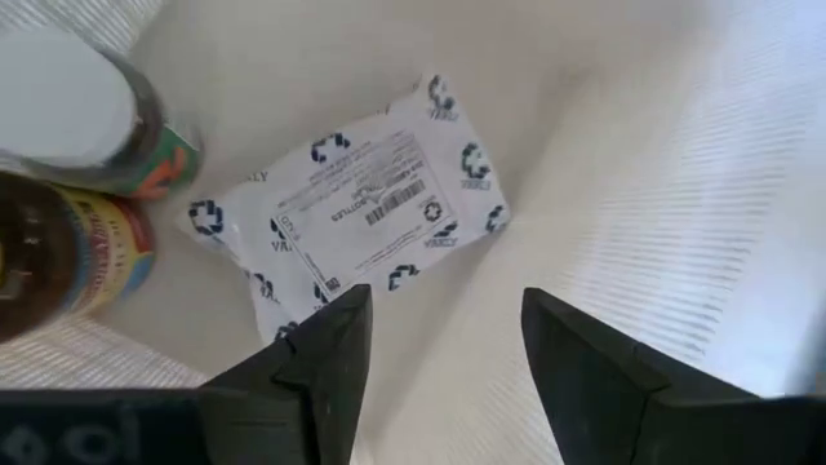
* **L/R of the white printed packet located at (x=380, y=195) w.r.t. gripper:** left
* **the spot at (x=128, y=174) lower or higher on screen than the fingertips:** higher
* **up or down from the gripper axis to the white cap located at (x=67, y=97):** up
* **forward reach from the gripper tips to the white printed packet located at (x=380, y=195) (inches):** 6
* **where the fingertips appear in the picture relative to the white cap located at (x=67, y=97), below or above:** below
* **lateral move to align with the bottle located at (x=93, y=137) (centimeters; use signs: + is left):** 14
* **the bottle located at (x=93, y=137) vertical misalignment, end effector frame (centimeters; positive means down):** -4
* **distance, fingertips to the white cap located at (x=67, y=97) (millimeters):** 166
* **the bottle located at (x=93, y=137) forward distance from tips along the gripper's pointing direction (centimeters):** 7
